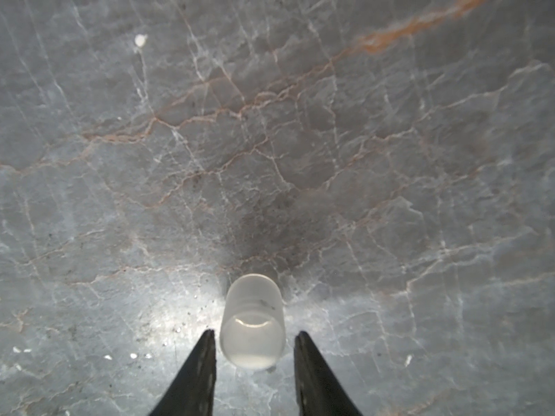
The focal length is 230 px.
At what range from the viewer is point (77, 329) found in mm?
106

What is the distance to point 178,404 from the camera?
0.06 m

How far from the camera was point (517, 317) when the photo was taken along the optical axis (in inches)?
4.66

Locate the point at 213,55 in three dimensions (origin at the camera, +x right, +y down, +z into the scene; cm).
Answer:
(-2.4, -5.3, 8.5)

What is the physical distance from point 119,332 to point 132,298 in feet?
0.07

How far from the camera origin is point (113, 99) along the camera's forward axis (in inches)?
3.35

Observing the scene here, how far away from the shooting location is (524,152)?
10.1 cm

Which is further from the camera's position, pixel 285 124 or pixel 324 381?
pixel 285 124

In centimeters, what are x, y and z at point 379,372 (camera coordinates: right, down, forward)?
(5.0, 7.7, 12.1)

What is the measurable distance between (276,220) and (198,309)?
0.05 metres

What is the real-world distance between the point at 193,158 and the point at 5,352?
0.456 feet

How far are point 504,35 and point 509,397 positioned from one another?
0.15m

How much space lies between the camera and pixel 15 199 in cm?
9.1

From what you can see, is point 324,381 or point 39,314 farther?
point 39,314

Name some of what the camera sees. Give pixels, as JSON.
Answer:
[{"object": "clear cap", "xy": [252, 302]}]

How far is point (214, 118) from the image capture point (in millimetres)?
90

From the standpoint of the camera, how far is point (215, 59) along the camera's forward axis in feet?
0.28
